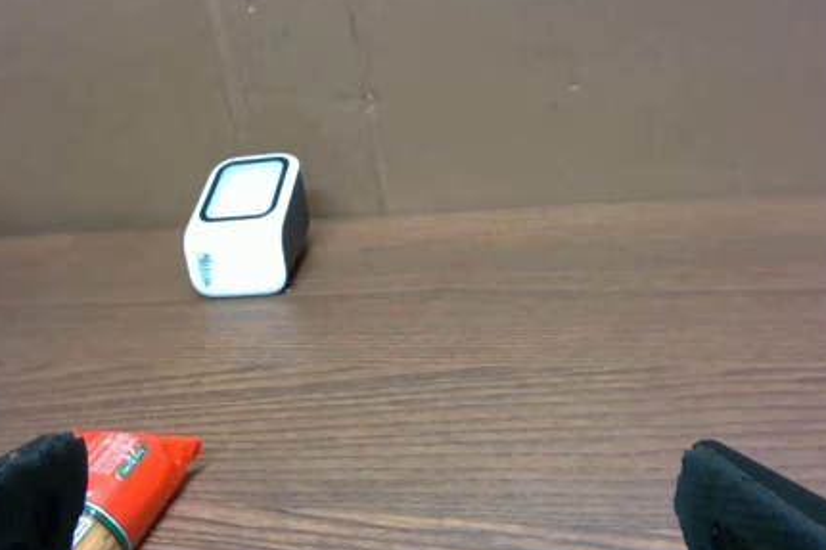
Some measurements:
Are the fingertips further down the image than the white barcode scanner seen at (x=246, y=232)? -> Yes.
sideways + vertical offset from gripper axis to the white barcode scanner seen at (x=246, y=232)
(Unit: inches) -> It's 4.6 inches left and 5.4 inches down.
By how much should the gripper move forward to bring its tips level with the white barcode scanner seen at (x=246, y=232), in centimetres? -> 40.0 centimetres or so.
